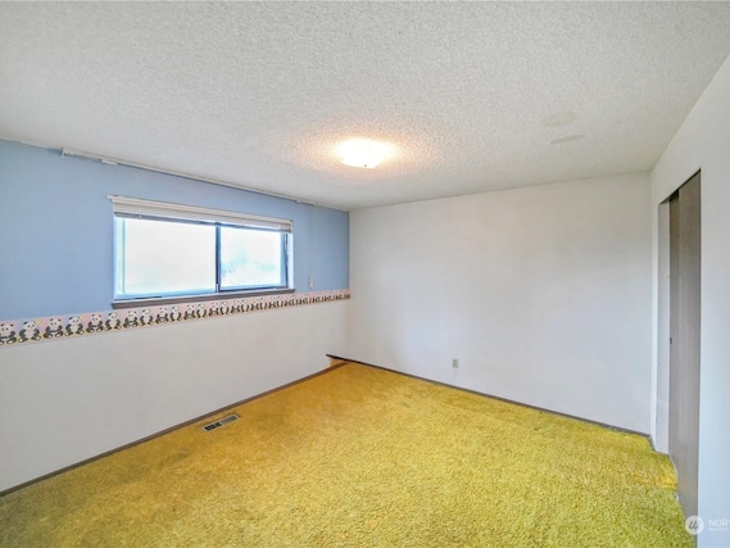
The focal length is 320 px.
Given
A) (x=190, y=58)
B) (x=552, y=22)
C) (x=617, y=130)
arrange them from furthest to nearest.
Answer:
(x=617, y=130), (x=190, y=58), (x=552, y=22)

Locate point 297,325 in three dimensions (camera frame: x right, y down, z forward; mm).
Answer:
(-833, 633, 3953)

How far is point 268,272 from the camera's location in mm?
3801

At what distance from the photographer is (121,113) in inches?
66.7

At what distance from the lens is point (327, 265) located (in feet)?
14.5

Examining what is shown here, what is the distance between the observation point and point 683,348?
200cm

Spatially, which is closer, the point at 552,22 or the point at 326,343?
the point at 552,22

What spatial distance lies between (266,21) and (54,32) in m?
0.74

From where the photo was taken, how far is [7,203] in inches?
80.3

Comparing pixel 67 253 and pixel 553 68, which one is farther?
pixel 67 253

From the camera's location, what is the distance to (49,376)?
7.21ft

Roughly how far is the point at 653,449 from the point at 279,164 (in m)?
3.69

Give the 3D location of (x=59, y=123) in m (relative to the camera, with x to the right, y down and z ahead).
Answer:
(-1.71, -0.84, 1.82)

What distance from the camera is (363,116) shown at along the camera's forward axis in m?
1.69

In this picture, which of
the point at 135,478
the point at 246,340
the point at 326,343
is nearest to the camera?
the point at 135,478

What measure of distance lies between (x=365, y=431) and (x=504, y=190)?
2.75 m

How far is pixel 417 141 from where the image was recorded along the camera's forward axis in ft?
6.69

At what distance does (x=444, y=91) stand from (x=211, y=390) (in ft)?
10.3

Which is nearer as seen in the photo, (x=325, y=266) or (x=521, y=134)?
(x=521, y=134)

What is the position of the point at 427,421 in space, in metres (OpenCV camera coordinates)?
(0.58, 1.36, 2.94)

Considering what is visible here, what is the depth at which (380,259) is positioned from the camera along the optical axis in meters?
4.41

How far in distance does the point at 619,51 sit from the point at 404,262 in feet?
10.2

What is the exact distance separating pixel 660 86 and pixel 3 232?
366cm
